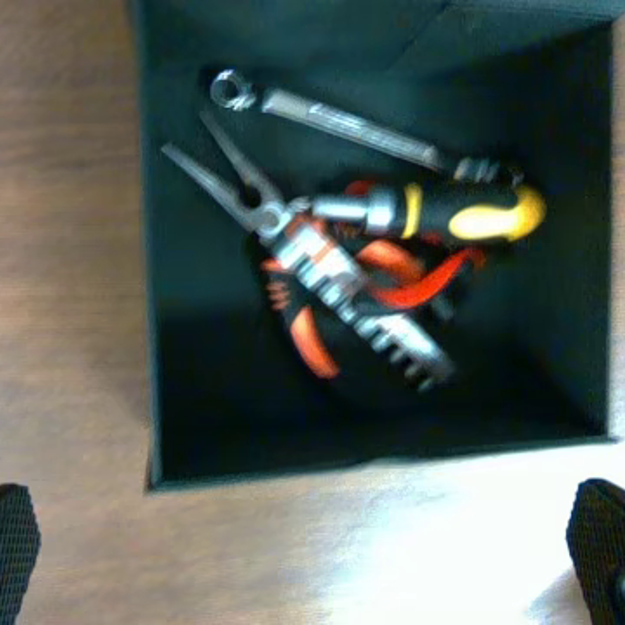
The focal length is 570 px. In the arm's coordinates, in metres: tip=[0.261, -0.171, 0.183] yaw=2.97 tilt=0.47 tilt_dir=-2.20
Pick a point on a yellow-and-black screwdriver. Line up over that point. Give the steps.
Yellow-and-black screwdriver: pixel (453, 210)
Spot straight below the gripper: (221, 364)
Gap right in the image ≈ 0.104 m
Gap up in the image ≈ 0.076 m
Image right, in the arm's axes = (cos(yaw), sin(yaw)) = (cos(2.97), sin(2.97)) = (-0.985, 0.171)
Image up, in the arm's axes = (-sin(yaw), cos(yaw)) = (-0.171, -0.985)
Move = gap right × image right + gap up × image up = 0.104 × (-0.985, 0.171) + 0.076 × (-0.171, -0.985) = (-0.115, -0.057) m
New position = tip + move = (0.261, -0.171) + (-0.115, -0.057) = (0.146, -0.228) m
Length of the move = √((-0.115)² + (-0.057)²) = 0.128 m
Lined up to begin with (within 0.02 m)? 0.128 ≥ 0.02, so no
